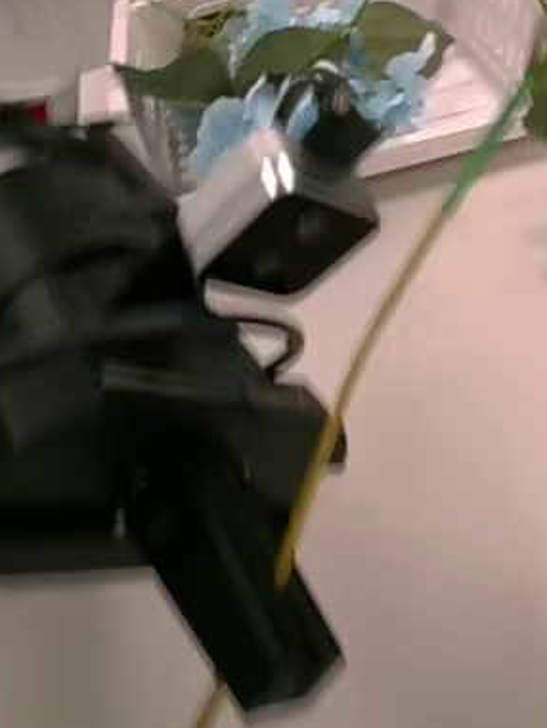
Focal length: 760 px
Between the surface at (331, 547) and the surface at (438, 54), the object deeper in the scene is the surface at (438, 54).
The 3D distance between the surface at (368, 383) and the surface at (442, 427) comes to 5.6cm.
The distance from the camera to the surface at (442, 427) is 45.2cm.
